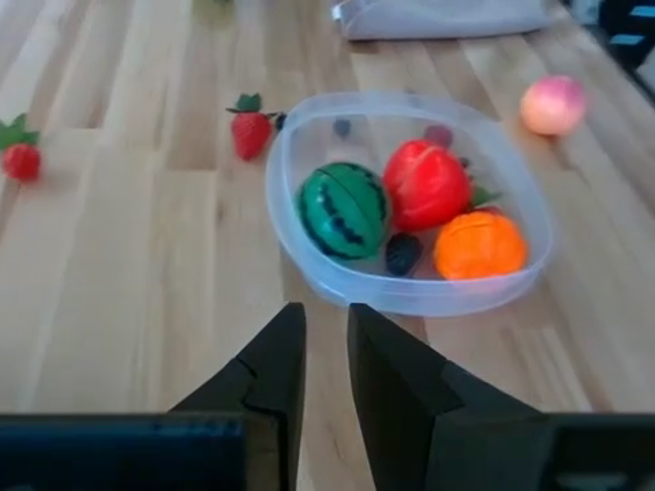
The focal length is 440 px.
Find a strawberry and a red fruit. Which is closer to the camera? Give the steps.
Strawberry: pixel (250, 127), depth ≈ 33.0 cm
Red fruit: pixel (22, 157), depth ≈ 29.6 cm
Comparison: 29.6 < 33.0
Closer: red fruit
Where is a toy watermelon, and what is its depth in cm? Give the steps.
Location: (343, 209)
Edges: (343, 162), (343, 258)
Size in the image = 258 - 162 = 96 px
Physical size ≈ 5.6 cm
Depth = focal length · physical size / size in the image = 440 · 5.6 / 96 = 25.7 cm
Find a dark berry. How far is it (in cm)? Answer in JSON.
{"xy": [404, 247], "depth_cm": 27.2}
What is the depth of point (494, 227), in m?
0.251
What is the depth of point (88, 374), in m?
0.235
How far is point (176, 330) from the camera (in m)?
0.255
